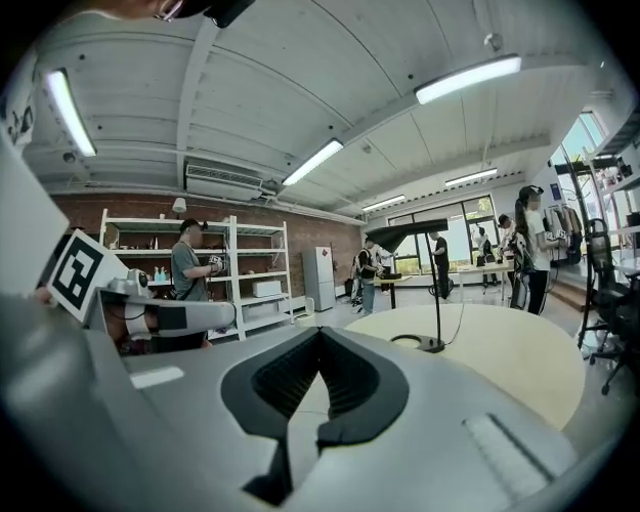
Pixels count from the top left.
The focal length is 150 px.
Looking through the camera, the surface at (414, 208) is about 4.22 metres away.
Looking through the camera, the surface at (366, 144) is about 1.93 metres away.
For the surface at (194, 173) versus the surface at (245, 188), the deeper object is the surface at (245, 188).
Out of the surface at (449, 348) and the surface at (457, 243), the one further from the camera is the surface at (457, 243).
